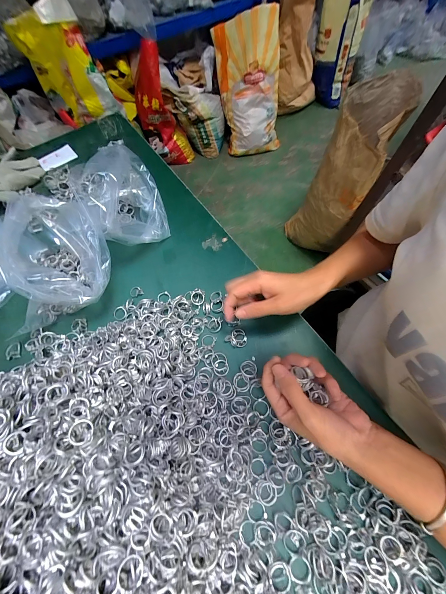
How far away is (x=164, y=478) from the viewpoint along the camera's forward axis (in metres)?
0.241

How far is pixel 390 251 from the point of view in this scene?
1.057ft

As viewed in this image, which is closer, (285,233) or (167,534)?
(167,534)

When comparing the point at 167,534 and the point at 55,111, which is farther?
the point at 55,111

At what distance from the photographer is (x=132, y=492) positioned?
0.218 metres

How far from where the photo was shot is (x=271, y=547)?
0.246 m

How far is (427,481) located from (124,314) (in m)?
0.389

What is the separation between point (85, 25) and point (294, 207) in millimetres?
1299

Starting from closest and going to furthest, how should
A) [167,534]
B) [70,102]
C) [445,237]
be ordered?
[445,237] < [167,534] < [70,102]

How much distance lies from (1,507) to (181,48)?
7.075 feet

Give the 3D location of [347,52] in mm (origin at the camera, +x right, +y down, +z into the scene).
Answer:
(828, -1619, 1562)

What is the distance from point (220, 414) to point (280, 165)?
1704 millimetres

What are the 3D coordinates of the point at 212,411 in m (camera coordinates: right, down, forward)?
(-0.014, 0.143, 0.294)

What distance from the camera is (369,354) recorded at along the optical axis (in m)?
0.318

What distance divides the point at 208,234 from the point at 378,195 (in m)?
0.629

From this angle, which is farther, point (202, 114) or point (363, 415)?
point (202, 114)

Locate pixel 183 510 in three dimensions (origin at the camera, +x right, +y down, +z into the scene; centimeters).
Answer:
(-3.9, 20.8, 22.9)

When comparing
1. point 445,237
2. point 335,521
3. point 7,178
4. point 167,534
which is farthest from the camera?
point 7,178

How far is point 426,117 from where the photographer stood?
547mm

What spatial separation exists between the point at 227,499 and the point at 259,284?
9.62 inches

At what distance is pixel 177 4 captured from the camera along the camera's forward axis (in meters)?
1.249

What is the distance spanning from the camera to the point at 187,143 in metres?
1.568

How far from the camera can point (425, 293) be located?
191 millimetres
